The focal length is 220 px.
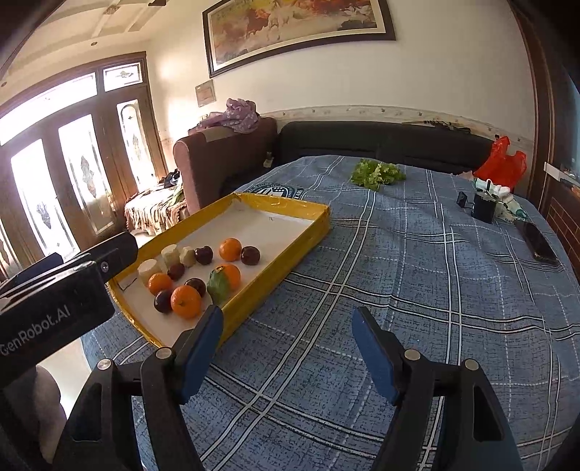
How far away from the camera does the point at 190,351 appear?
0.237 ft

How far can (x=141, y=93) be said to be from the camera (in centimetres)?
211.8

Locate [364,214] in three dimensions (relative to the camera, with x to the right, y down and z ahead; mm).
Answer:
(148, -69, 402)

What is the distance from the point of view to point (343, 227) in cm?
37.5

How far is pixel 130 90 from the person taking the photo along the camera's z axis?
1939 mm

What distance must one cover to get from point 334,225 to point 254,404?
310 millimetres

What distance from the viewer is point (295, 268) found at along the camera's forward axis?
0.304 m

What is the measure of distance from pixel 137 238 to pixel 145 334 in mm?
2629

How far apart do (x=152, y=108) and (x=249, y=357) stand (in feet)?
12.063

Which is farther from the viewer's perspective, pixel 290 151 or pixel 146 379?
pixel 290 151

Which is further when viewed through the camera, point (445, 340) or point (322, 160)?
point (322, 160)

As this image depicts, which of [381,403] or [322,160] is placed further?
[322,160]

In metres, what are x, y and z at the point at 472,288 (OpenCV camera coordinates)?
(0.247, 0.051, 0.216)

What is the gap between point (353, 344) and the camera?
19.7 cm

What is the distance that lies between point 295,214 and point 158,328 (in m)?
0.296

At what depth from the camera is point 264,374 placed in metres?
0.182

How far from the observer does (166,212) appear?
1.660m

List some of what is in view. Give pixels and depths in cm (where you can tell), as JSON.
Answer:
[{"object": "long dark sofa", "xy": [381, 143], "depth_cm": 130.8}, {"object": "blue checked cloth", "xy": [416, 290], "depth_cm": 23.8}, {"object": "red plastic bag", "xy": [501, 165]}]
